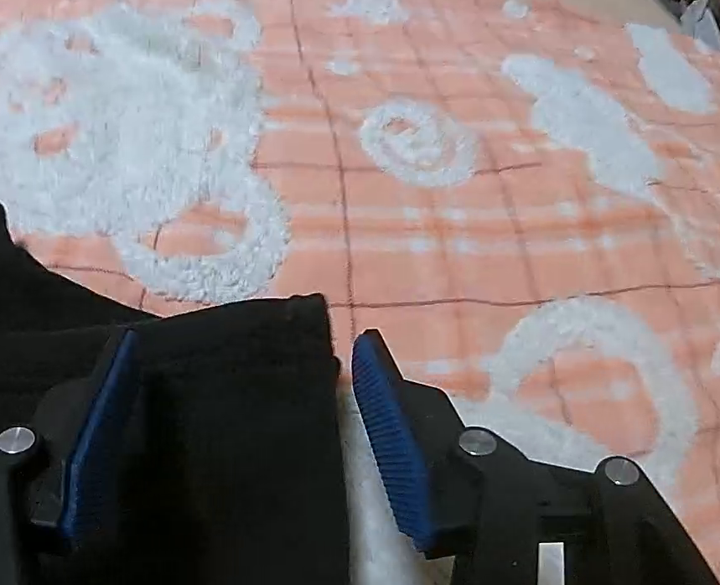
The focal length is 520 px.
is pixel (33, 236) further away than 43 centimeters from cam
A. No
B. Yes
A
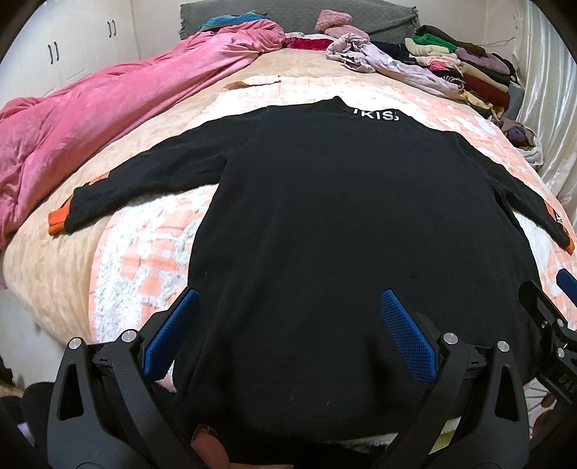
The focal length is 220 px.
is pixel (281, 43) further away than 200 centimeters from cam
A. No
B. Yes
A
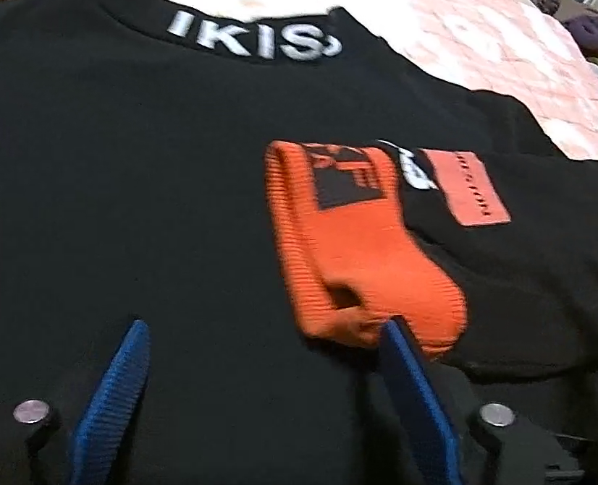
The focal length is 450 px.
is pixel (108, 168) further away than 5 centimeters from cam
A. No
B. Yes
B
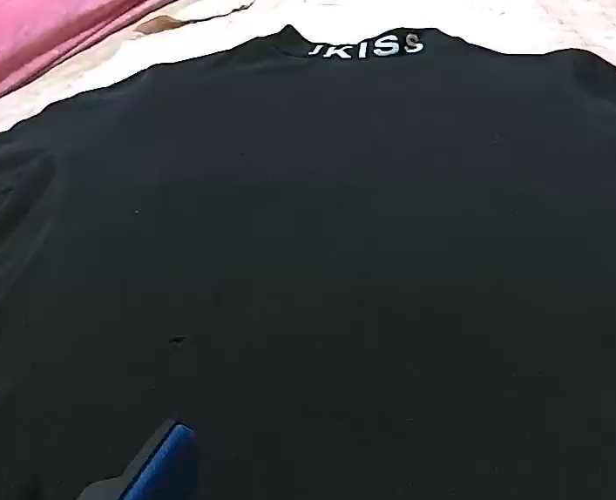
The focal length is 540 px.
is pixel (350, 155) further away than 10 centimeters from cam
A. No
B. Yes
B
